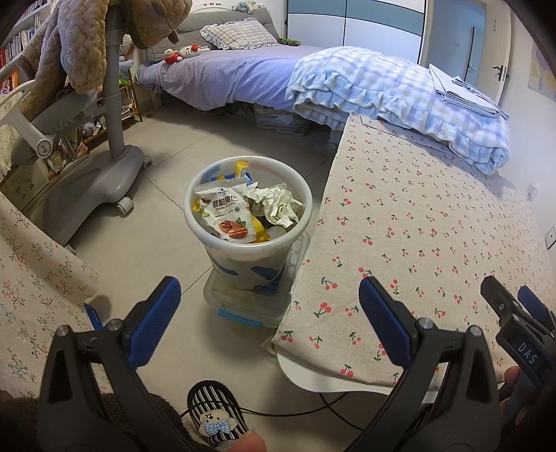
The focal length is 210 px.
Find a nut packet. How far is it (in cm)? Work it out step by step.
Position in the image: (222, 203)
Opposite edges: (201, 217), (249, 208)
Apparent span = √((249 - 201)² + (217 - 208)²) = 49 px
True span ≈ 7.0 cm
Depth = focal length × true span / apparent span = 210 × 7.0 / 49 = 30.0 cm
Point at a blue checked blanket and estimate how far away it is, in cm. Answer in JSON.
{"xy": [334, 82], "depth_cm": 48.4}
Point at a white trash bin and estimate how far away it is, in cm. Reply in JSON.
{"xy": [247, 266], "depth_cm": 30.5}
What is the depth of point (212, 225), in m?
0.292
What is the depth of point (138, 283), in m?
0.515
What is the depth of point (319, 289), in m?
0.207
